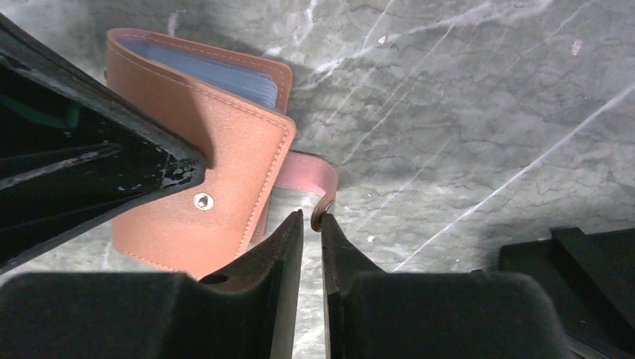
how far forward along the tool axis is the tan wallet seen at 213,91 relative to the finger tips
19 mm.
Depth reading at the black shallow plastic card holder seen at 93,160?
97 mm.
For alignment with the tan wallet seen at 213,91, what lateral step should the arm take?
35 mm left.
Should the end effector go left or right so it's aligned with the black shallow plastic card holder seen at 93,160?
Left.
